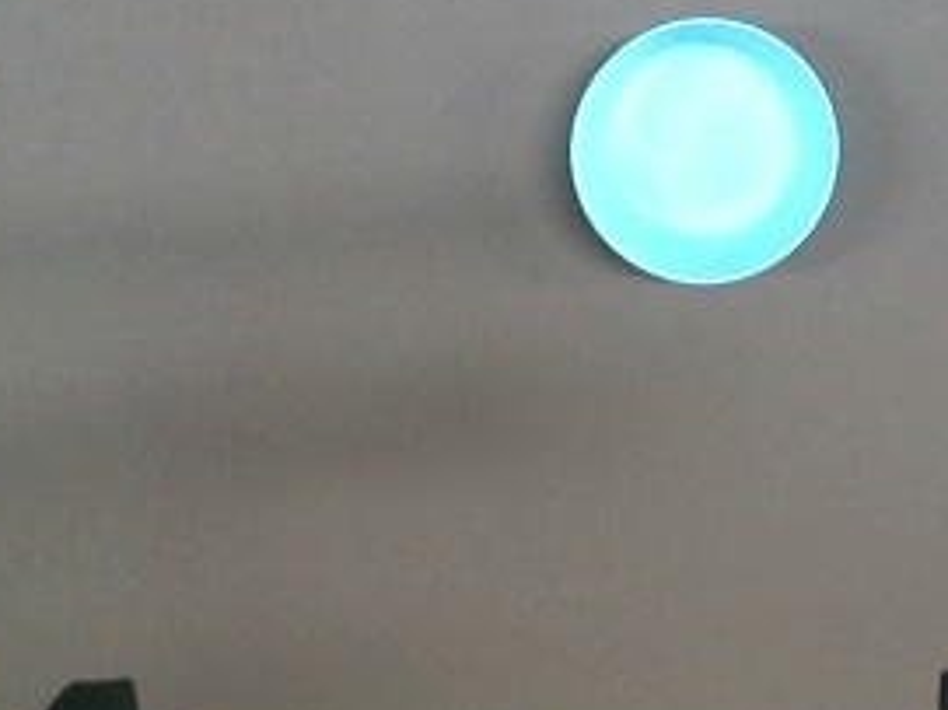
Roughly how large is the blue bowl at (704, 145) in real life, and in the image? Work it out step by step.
Physical span ≈ 12.2 cm
Opposite edges: (704, 19), (704, 285)
Apparent span = 285 − 19 = 266 px
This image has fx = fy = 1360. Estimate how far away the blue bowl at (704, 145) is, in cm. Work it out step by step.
Distance from the camera = focal length × physical span ÷ apparent span = 1360 × 12.2 ÷ 266 = 62.4 cm
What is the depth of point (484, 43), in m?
0.638
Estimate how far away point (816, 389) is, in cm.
66.7
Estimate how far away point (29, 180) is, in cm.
65.3
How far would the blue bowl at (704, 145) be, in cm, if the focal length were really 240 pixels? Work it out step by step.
Distance from the camera = focal length × physical span ÷ apparent span = 240 × 12.2 ÷ 266 = 11.0 cm
